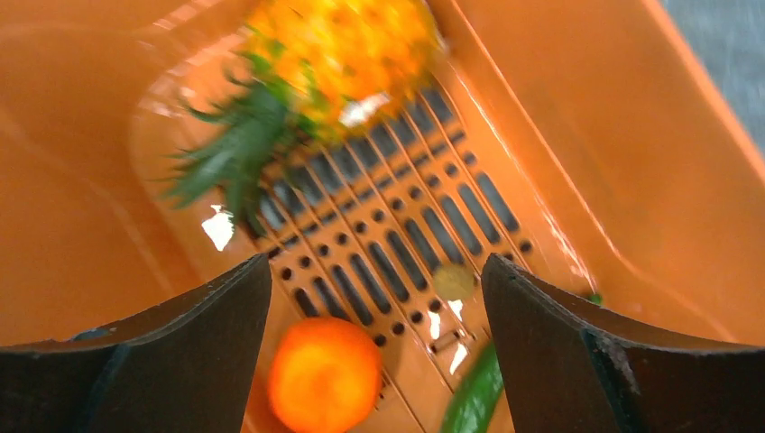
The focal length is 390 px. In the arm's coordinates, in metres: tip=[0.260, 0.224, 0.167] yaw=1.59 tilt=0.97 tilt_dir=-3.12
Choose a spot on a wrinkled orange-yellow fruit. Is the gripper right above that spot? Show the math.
Wrinkled orange-yellow fruit: pixel (325, 374)
Spot straight below the gripper: (378, 256)
Offset right in the picture ≈ -0.030 m
Offset up in the picture ≈ -0.067 m
Picture right, in the arm's axes = (cos(yaw), sin(yaw)) = (cos(1.59), sin(1.59)) = (-0.019, 1.000)
Picture up, in the arm's axes = (-sin(yaw), cos(yaw)) = (-1.000, -0.019)
Move = offset right × picture right + offset up × picture up = -0.030 × (-0.019, 1.000) + (-0.067) × (-1.000, -0.019) = (0.068, -0.029) m
Target = tip + move = (0.260, 0.224) + (0.068, -0.029) = (0.328, 0.195) m
Distance to move = √(0.068² + (-0.029)²) = 0.074 m
Lined up (within 0.02 m)? 0.074 ≥ 0.02, so no
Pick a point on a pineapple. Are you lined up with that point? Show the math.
Pineapple: pixel (338, 54)
Spot straight below the gripper: (378, 256)
Offset right in the picture ≈ -0.020 m
Offset up in the picture ≈ 0.101 m
Picture right, in the arm's axes = (cos(yaw), sin(yaw)) = (cos(1.59), sin(1.59)) = (-0.019, 1.000)
Picture up, in the arm's axes = (-sin(yaw), cos(yaw)) = (-1.000, -0.019)
Move = offset right × picture right + offset up × picture up = -0.020 × (-0.019, 1.000) + 0.101 × (-1.000, -0.019) = (-0.101, -0.022) m
Target = tip + move = (0.260, 0.224) + (-0.101, -0.022) = (0.159, 0.202) m
Distance to move = √((-0.101)² + (-0.022)²) = 0.103 m
Lined up (within 0.02 m)? 0.103 ≥ 0.02, so no
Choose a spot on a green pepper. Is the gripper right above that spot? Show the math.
Green pepper: pixel (479, 390)
Spot straight below the gripper: (378, 256)
Offset right in the picture ≈ 0.066 m
Offset up in the picture ≈ -0.087 m
Picture right, in the arm's axes = (cos(yaw), sin(yaw)) = (cos(1.59), sin(1.59)) = (-0.019, 1.000)
Picture up, in the arm's axes = (-sin(yaw), cos(yaw)) = (-1.000, -0.019)
Move = offset right × picture right + offset up × picture up = 0.066 × (-0.019, 1.000) + (-0.087) × (-1.000, -0.019) = (0.086, 0.068) m
Target = tip + move = (0.260, 0.224) + (0.086, 0.068) = (0.346, 0.292) m
Distance to move = √(0.086² + 0.068²) = 0.110 m
Lined up (within 0.02 m)? 0.110 ≥ 0.02, so no
